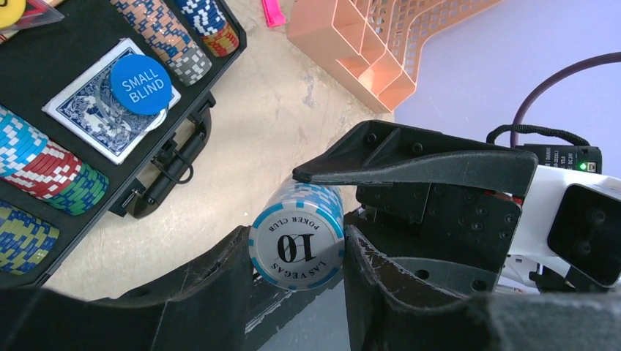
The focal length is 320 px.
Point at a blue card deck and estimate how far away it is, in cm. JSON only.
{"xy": [88, 117], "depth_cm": 24.8}
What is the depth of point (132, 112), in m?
0.262
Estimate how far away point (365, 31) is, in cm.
52.8
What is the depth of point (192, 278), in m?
0.082
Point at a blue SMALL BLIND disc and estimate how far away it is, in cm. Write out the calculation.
Location: (140, 84)
Opposite edges: (120, 104), (160, 65)
Span in pixels = √((160 - 120)² + (104 - 65)²) = 56 px
Physical span ≈ 4.9 cm
Depth = focal length × physical span / span in pixels = 320 × 4.9 / 56 = 28.0 cm
